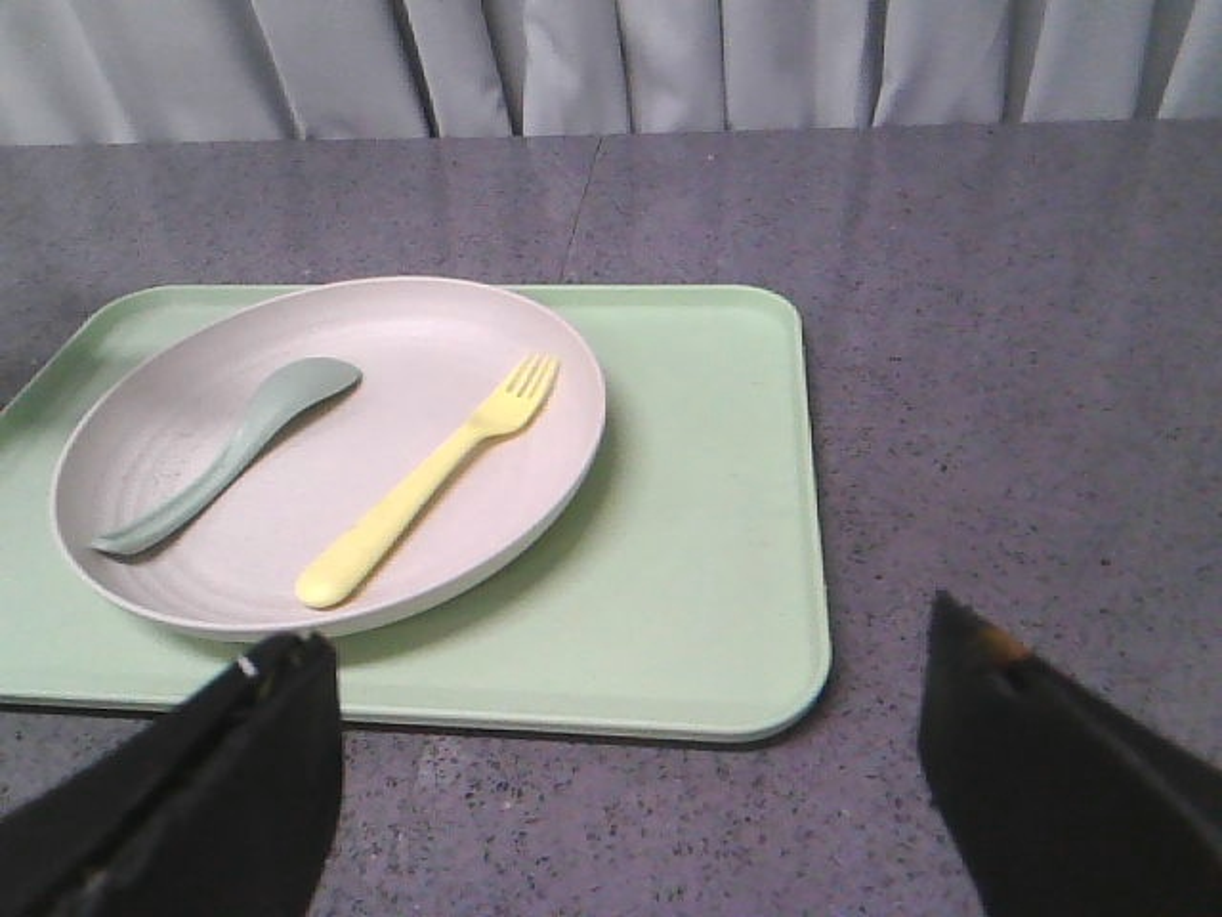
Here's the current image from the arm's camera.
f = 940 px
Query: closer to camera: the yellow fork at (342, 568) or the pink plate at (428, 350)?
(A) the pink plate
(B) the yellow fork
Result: (B)
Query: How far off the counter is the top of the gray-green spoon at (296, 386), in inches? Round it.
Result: 1 in
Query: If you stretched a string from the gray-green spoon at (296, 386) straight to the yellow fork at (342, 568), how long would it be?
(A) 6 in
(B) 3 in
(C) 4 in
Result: (C)
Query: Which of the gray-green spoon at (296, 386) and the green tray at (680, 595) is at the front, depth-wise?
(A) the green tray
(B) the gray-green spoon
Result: (A)
